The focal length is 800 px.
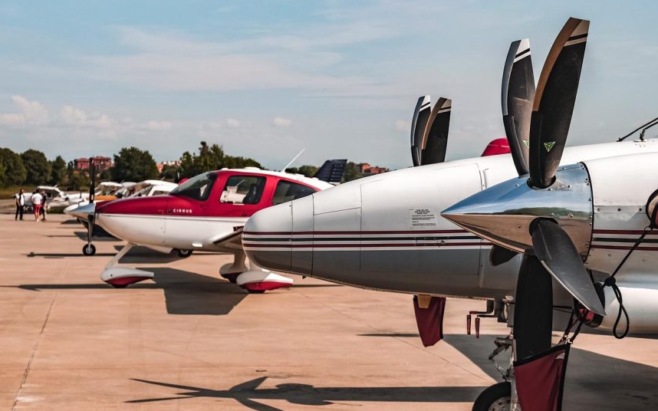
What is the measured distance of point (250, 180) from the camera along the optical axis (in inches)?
587

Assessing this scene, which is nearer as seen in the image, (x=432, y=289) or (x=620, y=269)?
(x=620, y=269)

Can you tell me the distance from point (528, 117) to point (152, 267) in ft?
48.0

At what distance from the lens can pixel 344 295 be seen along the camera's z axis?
14856mm

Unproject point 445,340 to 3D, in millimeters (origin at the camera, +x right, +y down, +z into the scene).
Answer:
(1490, 1725, 10254)

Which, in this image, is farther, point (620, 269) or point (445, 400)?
point (445, 400)

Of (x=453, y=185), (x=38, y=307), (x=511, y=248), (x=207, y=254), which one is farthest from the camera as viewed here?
(x=207, y=254)

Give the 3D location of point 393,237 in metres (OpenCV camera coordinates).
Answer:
(0.54, 0.27, 6.65)

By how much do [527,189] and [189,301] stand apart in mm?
9188

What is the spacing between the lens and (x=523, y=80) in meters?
5.67

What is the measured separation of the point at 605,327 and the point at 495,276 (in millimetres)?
1478

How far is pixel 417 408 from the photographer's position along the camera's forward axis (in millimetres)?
7031

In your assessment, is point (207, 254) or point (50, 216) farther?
point (50, 216)

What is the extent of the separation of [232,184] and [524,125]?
973 cm

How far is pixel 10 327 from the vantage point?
10695 mm

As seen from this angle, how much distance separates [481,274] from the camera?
663cm

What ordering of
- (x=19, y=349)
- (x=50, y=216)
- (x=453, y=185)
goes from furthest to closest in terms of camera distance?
1. (x=50, y=216)
2. (x=19, y=349)
3. (x=453, y=185)

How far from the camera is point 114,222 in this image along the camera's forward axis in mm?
14715

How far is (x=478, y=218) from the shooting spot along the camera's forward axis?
5.08 metres

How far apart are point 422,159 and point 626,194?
2.60 meters

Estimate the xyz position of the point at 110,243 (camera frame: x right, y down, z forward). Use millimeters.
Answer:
(-7569, 1311, 27493)

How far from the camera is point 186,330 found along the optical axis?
35.2 feet

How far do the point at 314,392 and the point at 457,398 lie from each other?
1.33 meters
